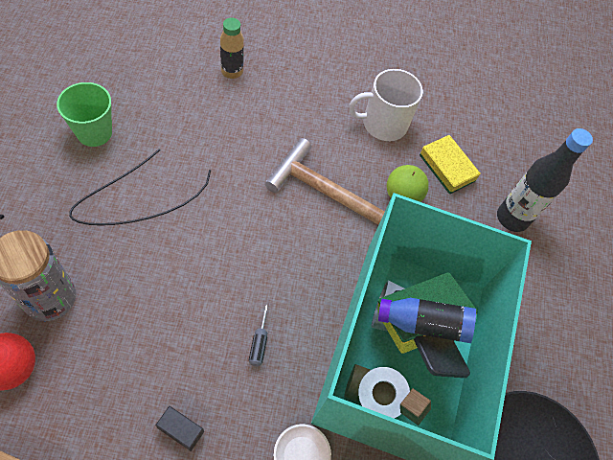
> Estimate the true distance between the sponge at 449,164 and the bottle at 542,183. Answer in centimetres. Answer in a sentence.
Taking depth into account, the sponge at 449,164 and the bottle at 542,183 are 18.2 centimetres apart.
> what is distance between pixel 86,311 and pixel 465,437
Answer in centimetres. Answer in a sentence.
distance from pixel 86,311 to pixel 465,437 is roughly 56.4 centimetres
> How far away does pixel 451,35 sit from the point where this was shot? Answer in centimetres. Answer in a sentence.
The camera's distance to pixel 451,35 comes out to 122.3 centimetres.
> the depth at the sponge at 449,164? Answer in centimetres. Answer in a sentence.
Measured from the camera, the sponge at 449,164 is 103.3 centimetres away.
> Are the camera and the bottle at 542,183 separated by more than 50 centimetres? True or false?
True
> please estimate depth for pixel 86,311
Answer in centimetres. Answer in a sentence.
The distance from the camera to pixel 86,311 is 86.8 centimetres.
> How much further from the lens than pixel 187,438 is pixel 598,402? Answer in centimetres. Answer in a sentence.
The offset in depth of pixel 598,402 relative to pixel 187,438 is 11.6 centimetres.
> I want to know how far pixel 383,192 is from the camera. Answer in centimetres. Answer in a sentence.
The distance from the camera to pixel 383,192 is 102.3 centimetres.
